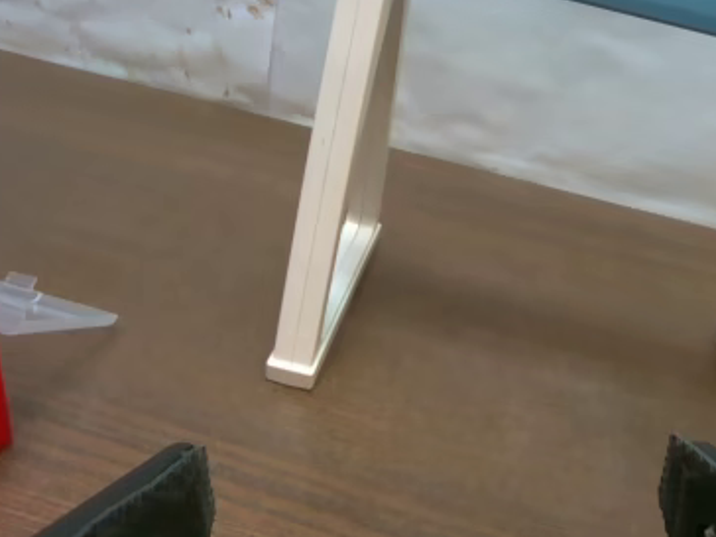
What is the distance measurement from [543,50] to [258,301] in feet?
1.141

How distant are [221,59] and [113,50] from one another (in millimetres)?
111

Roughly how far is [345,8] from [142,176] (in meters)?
0.284

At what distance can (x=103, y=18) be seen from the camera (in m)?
0.646

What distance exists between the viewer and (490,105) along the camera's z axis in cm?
59.2

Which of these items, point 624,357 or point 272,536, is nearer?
point 272,536

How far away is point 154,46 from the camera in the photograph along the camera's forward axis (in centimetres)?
64.6

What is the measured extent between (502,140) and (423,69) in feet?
0.328

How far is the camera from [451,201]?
553 mm

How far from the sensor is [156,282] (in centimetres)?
40.9

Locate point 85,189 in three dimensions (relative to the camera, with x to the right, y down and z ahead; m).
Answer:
(-0.193, -0.057, 0.487)

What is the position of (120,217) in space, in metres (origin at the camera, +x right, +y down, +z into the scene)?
(-0.160, -0.035, 0.464)

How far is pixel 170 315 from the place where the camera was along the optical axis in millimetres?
385

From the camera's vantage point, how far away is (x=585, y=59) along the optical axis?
1.810 ft

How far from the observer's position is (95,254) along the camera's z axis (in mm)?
424

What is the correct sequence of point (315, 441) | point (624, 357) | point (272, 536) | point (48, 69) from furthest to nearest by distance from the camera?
point (48, 69) > point (624, 357) > point (315, 441) > point (272, 536)

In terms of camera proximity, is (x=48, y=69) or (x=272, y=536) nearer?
(x=272, y=536)

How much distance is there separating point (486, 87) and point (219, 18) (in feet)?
0.848

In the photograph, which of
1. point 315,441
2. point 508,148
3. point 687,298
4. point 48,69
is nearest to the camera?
point 315,441

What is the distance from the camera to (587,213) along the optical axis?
1.879 feet

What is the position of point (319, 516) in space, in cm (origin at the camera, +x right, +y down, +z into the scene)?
(-1.6, 10.8, 28.8)

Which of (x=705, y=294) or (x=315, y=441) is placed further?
(x=705, y=294)

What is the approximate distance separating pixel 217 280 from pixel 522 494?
22.5 cm
